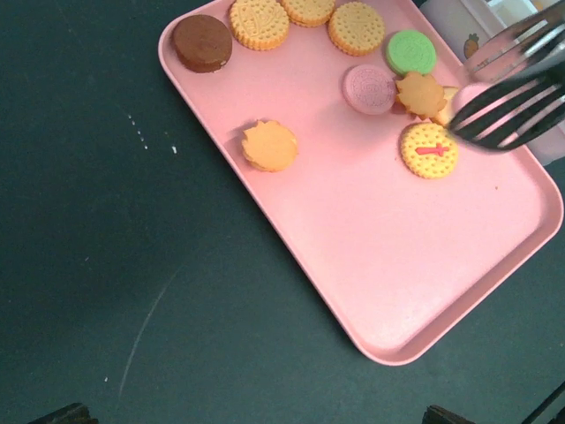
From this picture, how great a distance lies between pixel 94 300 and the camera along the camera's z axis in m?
0.24

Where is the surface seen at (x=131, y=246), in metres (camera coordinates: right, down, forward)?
(-0.104, 0.024, 0.258)

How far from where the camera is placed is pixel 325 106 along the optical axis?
1.025 ft

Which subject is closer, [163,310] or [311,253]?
[163,310]

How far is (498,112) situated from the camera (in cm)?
21.4

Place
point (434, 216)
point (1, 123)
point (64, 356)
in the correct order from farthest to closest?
point (434, 216)
point (1, 123)
point (64, 356)

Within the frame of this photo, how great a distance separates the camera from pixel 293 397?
25.9cm

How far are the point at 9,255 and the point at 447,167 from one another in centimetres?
32.7

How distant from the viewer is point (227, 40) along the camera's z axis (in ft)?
0.94

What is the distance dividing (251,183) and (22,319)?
0.579 ft

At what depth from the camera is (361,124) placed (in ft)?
1.04

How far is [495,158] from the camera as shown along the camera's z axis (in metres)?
0.34

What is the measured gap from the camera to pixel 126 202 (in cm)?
26.4

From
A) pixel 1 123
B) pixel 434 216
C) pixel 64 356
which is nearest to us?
pixel 64 356

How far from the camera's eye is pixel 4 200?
24.6cm

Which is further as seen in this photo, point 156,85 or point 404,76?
point 404,76

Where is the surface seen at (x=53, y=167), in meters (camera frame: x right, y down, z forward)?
(-0.161, -0.031, 0.258)

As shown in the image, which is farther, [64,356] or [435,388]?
[435,388]

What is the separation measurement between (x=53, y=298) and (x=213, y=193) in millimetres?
127

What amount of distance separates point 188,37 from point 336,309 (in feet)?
0.75

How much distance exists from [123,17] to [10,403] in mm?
284

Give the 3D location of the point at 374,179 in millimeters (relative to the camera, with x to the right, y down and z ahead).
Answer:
(72, -25, 307)

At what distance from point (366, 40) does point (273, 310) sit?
0.23 m
